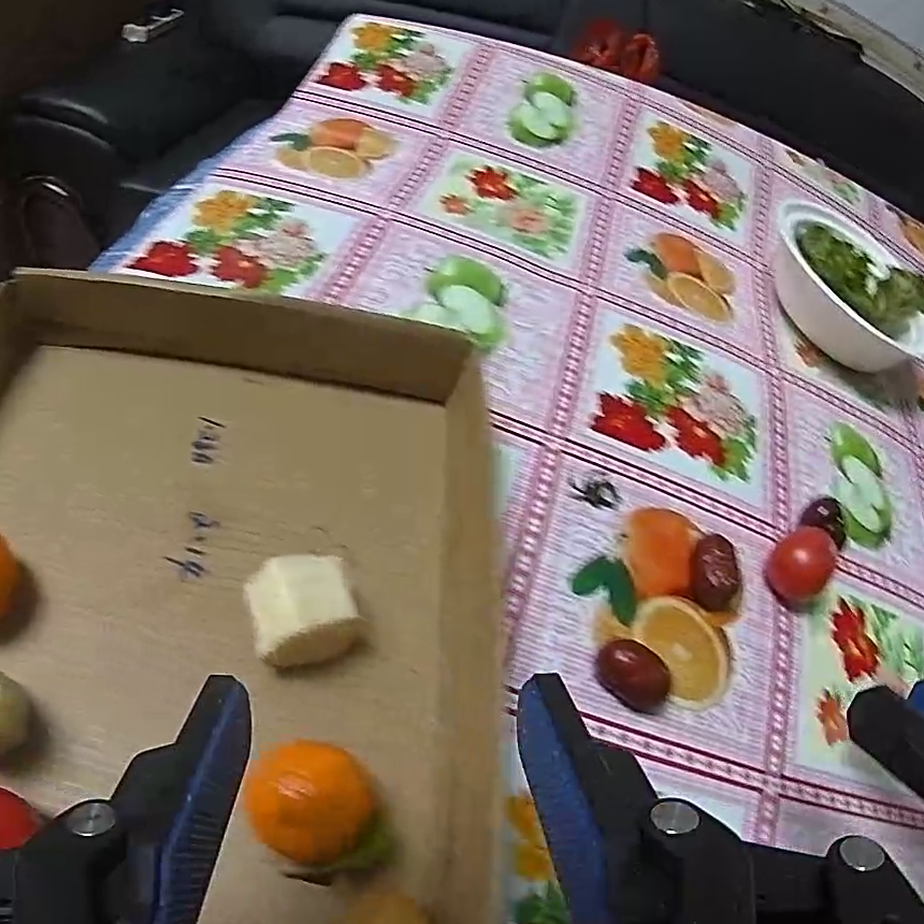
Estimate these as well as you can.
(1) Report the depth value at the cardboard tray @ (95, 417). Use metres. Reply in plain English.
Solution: The z-distance from the camera to the cardboard tray @ (95, 417) is 0.247 m.
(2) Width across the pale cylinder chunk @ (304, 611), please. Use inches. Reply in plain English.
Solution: Edge to edge, the pale cylinder chunk @ (304, 611) spans 1.2 in.
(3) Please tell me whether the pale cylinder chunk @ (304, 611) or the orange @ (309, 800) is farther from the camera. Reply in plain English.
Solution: Depth comparison of the pale cylinder chunk @ (304, 611) and the orange @ (309, 800): the farther is the pale cylinder chunk.
